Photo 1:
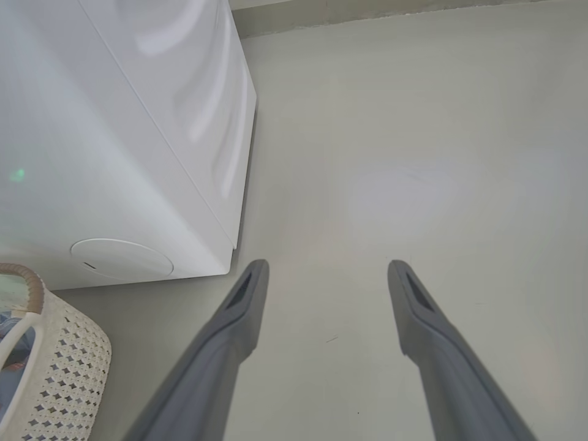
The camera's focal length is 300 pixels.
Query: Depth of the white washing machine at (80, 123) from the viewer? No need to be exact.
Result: From the viewpoint of this photo, the white washing machine at (80, 123) is 20 centimetres away.
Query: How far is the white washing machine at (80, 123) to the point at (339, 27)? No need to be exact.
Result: The segment joining the white washing machine at (80, 123) and the point at (339, 27) has a length of 80 centimetres.
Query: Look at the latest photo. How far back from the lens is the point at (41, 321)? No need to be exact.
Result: The point at (41, 321) has a depth from the camera of 28 centimetres.
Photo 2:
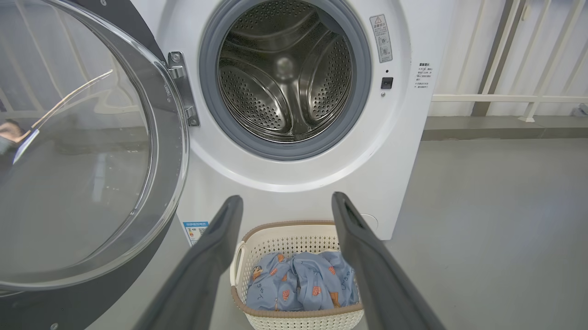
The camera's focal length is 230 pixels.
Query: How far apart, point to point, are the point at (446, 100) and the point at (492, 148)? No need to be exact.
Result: The point at (446, 100) and the point at (492, 148) are 35 centimetres apart.
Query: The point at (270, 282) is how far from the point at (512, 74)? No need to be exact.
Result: The vector from the point at (512, 74) to the point at (270, 282) has a length of 169 centimetres.
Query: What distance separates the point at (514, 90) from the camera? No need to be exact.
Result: Seen from the camera, the point at (514, 90) lies at a depth of 126 centimetres.
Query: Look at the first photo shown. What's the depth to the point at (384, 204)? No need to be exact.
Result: Seen from the camera, the point at (384, 204) lies at a depth of 42 centimetres.
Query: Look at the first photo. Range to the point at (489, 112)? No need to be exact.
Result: The point at (489, 112) lies at roughly 49 centimetres from the camera.
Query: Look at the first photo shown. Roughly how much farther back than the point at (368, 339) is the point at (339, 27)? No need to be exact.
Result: Depth-wise, the point at (339, 27) exceeds the point at (368, 339) by 48 centimetres.
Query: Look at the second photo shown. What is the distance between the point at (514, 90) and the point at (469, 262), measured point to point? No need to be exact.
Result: Measured point to point, the point at (514, 90) and the point at (469, 262) are 125 centimetres apart.
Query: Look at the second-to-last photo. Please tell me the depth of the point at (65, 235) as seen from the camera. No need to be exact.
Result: The scene depth at the point at (65, 235) is 31 centimetres.
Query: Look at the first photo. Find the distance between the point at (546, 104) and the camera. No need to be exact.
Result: The scene depth at the point at (546, 104) is 47 centimetres.
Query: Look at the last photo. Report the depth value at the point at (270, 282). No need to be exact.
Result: The image puts the point at (270, 282) at a depth of 47 centimetres.
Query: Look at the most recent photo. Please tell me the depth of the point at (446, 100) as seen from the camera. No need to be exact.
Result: The depth of the point at (446, 100) is 131 centimetres.
